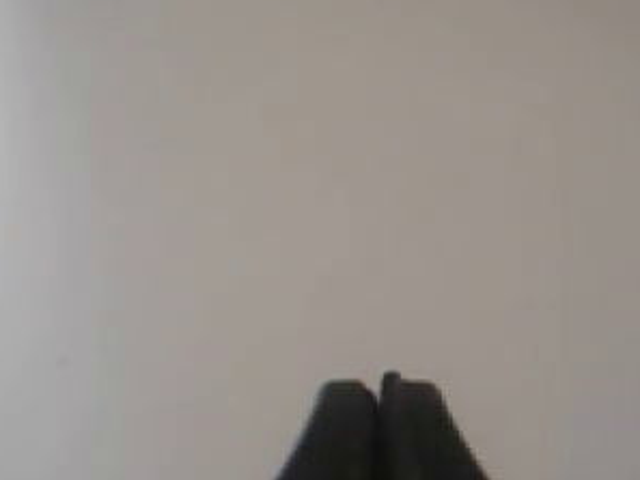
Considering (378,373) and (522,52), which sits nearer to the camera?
(378,373)

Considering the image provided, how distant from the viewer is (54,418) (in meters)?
0.276

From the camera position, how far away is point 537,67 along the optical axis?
395 millimetres

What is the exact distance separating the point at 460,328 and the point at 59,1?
0.730 ft

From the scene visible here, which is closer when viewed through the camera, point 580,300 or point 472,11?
point 580,300

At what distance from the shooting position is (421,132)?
0.365 metres

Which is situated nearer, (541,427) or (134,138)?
(541,427)

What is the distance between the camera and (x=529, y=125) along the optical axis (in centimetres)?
36.9

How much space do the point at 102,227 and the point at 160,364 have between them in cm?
5.9

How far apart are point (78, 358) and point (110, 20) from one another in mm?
170

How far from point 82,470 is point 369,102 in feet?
0.560

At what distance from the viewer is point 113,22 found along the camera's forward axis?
1.348 ft

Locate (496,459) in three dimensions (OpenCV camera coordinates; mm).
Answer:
(44, 55, 269)

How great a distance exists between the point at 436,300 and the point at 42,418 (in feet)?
0.368

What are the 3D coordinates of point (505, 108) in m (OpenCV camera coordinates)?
(0.066, -0.047, 0.376)

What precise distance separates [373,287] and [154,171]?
0.285 feet

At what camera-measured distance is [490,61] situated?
1.305 ft

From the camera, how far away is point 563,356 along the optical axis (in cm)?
29.4

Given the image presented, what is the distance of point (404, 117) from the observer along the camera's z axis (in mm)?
371

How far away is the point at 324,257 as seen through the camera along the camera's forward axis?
1.049ft

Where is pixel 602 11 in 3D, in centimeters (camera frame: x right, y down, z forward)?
(11.5, -9.3, 42.4)
